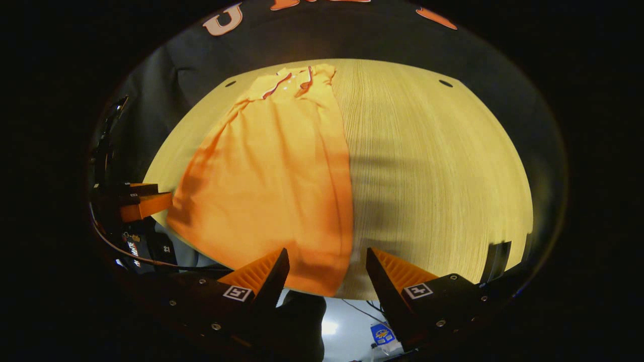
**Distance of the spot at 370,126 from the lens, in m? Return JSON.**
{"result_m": 0.221}

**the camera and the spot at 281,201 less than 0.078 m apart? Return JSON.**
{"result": false}

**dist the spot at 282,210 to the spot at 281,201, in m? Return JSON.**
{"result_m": 0.013}

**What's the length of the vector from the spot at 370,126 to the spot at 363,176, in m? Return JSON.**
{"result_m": 0.098}

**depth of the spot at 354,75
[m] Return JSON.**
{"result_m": 0.325}

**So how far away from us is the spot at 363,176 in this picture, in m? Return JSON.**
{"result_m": 0.184}

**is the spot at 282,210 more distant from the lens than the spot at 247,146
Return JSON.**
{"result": false}

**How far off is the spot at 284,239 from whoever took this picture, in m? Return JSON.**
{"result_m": 0.161}

